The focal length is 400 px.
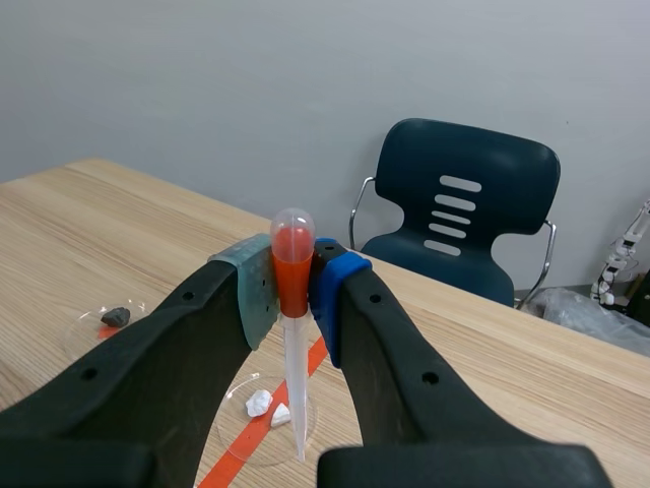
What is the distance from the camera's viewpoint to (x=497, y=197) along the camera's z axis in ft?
3.321

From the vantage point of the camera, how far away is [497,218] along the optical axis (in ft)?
3.423

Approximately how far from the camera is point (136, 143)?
3.521ft

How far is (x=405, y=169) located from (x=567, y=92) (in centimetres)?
54.2

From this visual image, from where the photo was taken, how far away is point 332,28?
0.968 meters

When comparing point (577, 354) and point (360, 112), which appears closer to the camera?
point (577, 354)

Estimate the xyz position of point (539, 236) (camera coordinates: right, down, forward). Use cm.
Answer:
(74.9, -1.9, 141.6)

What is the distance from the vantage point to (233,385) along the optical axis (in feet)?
1.293

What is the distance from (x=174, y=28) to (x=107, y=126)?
318 millimetres

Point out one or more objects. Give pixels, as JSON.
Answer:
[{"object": "pipette", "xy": [297, 398]}]

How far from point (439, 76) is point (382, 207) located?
40.4 cm

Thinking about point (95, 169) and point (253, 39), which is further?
point (253, 39)

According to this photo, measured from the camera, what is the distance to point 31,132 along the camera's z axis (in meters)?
1.019

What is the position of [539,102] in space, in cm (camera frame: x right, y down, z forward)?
(60.7, -40.5, 114.3)

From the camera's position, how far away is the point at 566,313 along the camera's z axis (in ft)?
4.885

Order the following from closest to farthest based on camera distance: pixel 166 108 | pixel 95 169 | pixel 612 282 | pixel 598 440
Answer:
pixel 598 440 < pixel 95 169 < pixel 166 108 < pixel 612 282

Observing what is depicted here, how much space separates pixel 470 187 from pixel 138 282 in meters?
0.835

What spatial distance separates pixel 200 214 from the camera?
0.673 m
